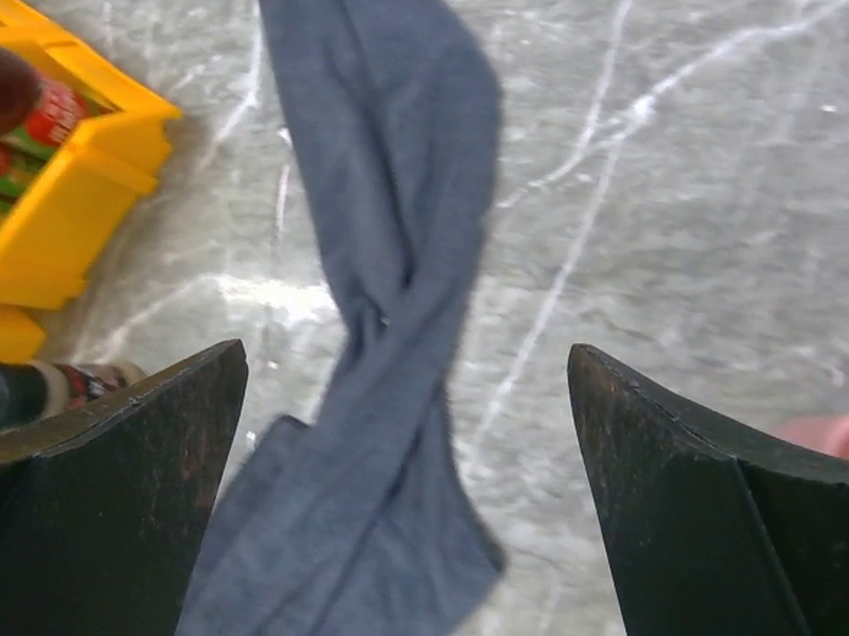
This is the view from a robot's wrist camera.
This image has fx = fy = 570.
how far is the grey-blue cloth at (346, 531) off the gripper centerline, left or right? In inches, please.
Estimate: 1.5in to the left.
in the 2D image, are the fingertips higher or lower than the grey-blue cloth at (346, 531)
In the 2D image, the fingertips appear higher than the grey-blue cloth at (346, 531).
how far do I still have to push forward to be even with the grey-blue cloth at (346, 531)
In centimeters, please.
1.9cm forward.
